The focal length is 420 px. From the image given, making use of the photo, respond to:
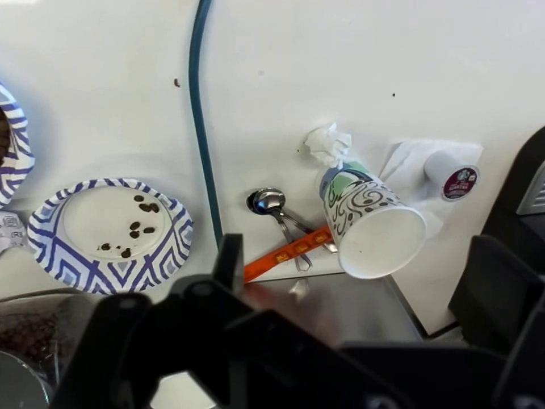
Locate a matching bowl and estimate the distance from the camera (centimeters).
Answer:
(181,228), 42.2 centimeters

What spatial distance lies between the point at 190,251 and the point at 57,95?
214mm

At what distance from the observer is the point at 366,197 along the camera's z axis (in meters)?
0.38

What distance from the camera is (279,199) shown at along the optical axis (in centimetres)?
45.7

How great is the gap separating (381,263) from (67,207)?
311mm

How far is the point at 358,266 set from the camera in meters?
0.39

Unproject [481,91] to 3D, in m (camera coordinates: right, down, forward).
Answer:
(0.221, -0.120, 0.441)

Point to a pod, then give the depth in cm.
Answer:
(453, 176), 44.5 cm

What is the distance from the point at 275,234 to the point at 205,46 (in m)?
0.23

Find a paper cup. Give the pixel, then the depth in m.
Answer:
[363, 218], 0.361 m

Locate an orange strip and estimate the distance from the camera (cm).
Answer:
[295,249], 50.3 cm

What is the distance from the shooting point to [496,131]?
479mm

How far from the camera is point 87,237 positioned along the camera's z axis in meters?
0.44

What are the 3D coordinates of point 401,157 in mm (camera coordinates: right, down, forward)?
(144, -53, 464)

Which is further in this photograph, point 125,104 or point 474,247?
point 125,104

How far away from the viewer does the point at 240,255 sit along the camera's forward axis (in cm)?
14.2

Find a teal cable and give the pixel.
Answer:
[202,125]

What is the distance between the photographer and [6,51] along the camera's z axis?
0.32m

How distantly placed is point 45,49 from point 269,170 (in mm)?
225

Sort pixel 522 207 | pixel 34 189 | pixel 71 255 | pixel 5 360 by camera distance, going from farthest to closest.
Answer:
pixel 522 207 > pixel 71 255 > pixel 34 189 > pixel 5 360

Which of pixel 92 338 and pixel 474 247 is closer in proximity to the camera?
pixel 92 338

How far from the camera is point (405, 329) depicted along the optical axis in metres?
0.51
